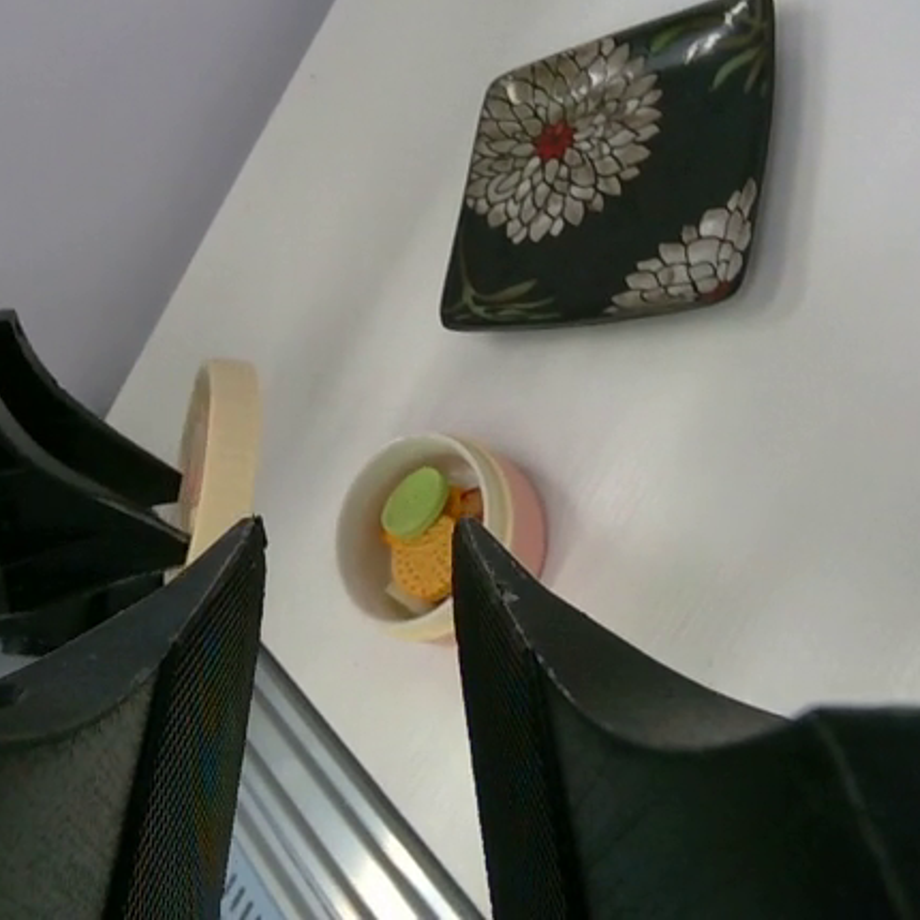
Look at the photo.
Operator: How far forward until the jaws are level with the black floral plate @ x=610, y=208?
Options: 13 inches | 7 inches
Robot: 13 inches
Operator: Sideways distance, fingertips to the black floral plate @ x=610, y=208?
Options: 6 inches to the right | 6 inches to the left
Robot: 6 inches to the right
